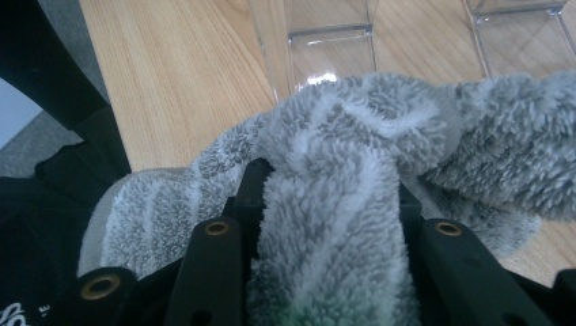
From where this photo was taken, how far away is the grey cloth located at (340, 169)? 76 millimetres from the camera.
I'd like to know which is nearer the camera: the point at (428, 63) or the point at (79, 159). Going with the point at (428, 63).
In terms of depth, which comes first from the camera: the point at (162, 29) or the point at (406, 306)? The closer one is the point at (406, 306).
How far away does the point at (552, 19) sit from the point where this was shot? About 155 millimetres from the camera.
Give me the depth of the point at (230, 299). The camera is 53 millimetres from the point at (230, 299).
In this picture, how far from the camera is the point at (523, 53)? The depth is 151 millimetres.
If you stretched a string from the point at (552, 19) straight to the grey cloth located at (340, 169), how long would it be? About 168 millimetres apart.
